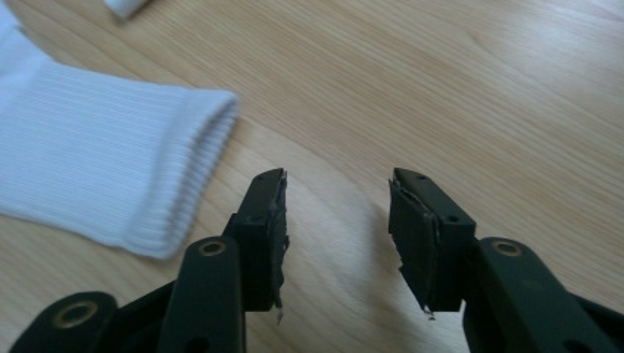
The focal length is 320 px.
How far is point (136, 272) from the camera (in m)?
0.117
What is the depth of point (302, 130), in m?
0.139
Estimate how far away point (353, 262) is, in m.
0.116
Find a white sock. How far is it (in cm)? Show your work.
Location: (114, 140)
Opposite edges: (52, 223), (110, 77)
Size in pixels = √((110 - 52)² + (223 - 77)²) = 157 px
Physical size ≈ 6.7 cm
Distance from the camera = focal length × physical size / size in pixels = 320 × 6.7 / 157 = 13.7 cm
